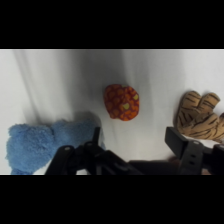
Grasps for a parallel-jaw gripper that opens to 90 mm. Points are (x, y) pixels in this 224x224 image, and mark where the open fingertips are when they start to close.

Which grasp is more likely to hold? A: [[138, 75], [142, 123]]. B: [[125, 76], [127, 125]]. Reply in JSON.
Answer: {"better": "B", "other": "slips"}

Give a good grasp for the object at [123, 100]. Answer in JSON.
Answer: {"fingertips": [[110, 123], [134, 81]]}

